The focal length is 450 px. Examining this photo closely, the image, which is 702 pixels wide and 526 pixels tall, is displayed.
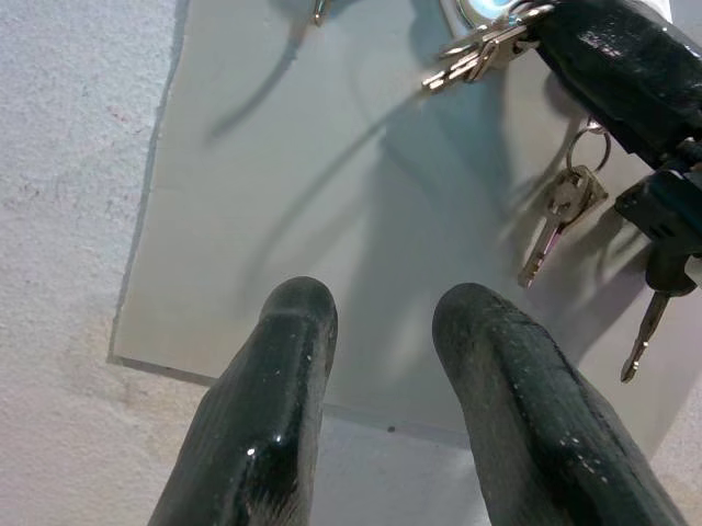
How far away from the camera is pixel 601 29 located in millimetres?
144

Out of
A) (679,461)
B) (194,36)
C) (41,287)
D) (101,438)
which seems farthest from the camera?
(679,461)

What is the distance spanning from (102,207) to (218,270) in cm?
5.3

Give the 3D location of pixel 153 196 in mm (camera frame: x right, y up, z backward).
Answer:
(-83, 27, -183)

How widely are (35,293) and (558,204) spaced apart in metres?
0.230

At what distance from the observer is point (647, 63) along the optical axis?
141mm

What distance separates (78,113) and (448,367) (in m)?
0.167

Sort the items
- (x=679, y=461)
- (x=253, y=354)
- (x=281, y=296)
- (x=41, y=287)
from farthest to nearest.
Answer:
1. (x=679, y=461)
2. (x=41, y=287)
3. (x=281, y=296)
4. (x=253, y=354)

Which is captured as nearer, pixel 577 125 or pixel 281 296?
pixel 281 296

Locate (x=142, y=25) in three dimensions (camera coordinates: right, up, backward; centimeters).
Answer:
(-7.9, 8.9, -16.6)

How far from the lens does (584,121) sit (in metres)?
0.193

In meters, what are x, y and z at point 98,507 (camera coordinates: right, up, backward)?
(-0.129, -0.124, -0.224)

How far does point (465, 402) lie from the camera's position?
0.293ft

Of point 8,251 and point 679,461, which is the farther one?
point 679,461

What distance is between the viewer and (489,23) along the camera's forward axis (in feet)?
0.560

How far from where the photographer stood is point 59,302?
19.1 cm

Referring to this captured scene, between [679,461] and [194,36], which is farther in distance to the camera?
[679,461]

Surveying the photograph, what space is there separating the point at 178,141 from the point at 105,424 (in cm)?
13.8

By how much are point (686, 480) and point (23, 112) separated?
38.8cm

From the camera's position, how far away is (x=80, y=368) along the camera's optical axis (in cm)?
20.1

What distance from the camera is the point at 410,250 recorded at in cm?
20.0

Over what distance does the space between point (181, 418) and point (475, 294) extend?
17.4cm

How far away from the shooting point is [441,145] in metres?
0.189
